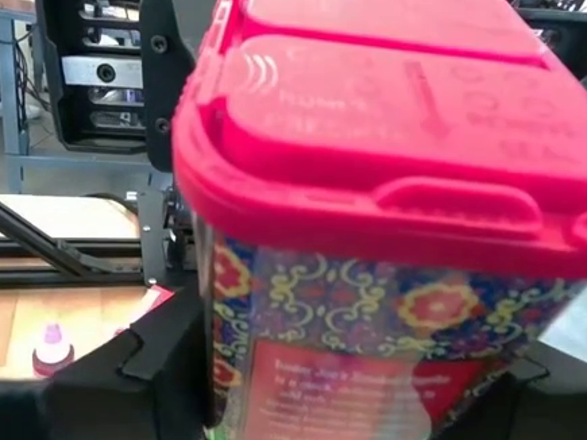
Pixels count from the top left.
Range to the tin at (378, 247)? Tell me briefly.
Somewhere near 4 cm.
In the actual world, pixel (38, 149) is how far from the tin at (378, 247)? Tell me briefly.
Best guess: 211 cm.
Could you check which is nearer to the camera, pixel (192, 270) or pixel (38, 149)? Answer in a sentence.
Pixel (192, 270) is nearer.
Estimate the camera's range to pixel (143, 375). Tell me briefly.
About 6 cm.
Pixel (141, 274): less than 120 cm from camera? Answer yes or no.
yes
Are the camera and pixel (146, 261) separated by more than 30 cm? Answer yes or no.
yes
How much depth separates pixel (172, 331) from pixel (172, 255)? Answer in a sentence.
I'd say 51 cm.
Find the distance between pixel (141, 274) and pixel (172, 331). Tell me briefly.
Best guess: 53 cm.
